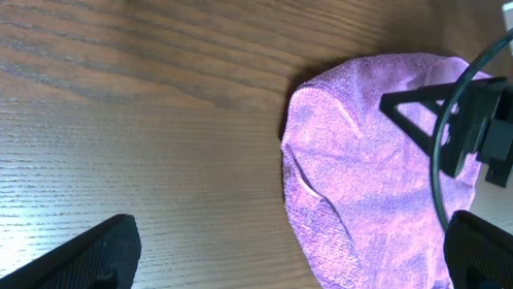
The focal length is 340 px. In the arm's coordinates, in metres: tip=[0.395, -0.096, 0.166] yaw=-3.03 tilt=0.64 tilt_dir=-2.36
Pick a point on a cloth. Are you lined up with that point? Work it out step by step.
Cloth: at (364, 222)
Where the gripper would land if lowered straight down: (164, 139)
Gap right in the picture ≈ 0.186 m
Gap up in the picture ≈ -0.095 m
Picture right, in the arm's axes = (cos(yaw), sin(yaw)) = (cos(-3.03), sin(-3.03)) = (-0.994, -0.111)
Picture up, in the arm's axes = (-sin(yaw), cos(yaw)) = (0.111, -0.994)
Move = gap right × picture right + gap up × picture up = 0.186 × (-0.994, -0.111) + (-0.095) × (0.111, -0.994) = (-0.195, 0.074) m
New position = tip + move = (0.395, -0.096) + (-0.195, 0.074) = (0.200, -0.022) m
Length of the move = √((-0.195)² + 0.074²) = 0.209 m
Lined up (within 0.02 m)? 0.209 ≥ 0.02, so no
